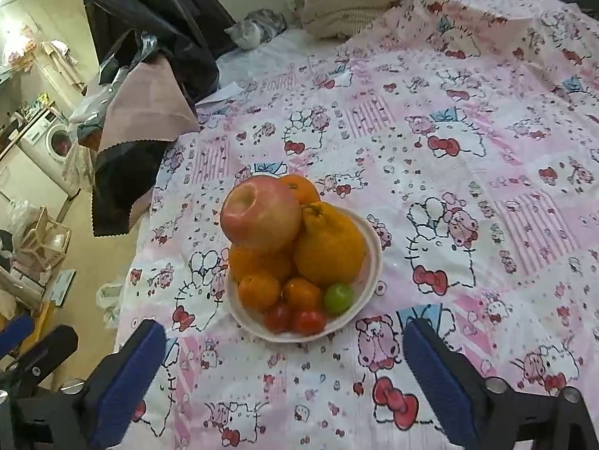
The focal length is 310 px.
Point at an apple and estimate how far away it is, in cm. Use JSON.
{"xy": [261, 217], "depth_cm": 28.3}
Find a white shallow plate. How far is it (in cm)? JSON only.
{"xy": [250, 320], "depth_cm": 35.0}
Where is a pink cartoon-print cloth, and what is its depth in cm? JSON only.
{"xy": [513, 149], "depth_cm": 33.9}
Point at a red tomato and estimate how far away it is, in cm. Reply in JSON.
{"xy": [308, 322], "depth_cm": 30.3}
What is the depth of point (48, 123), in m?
2.105
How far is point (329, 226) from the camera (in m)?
0.311
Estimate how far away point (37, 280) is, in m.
1.654
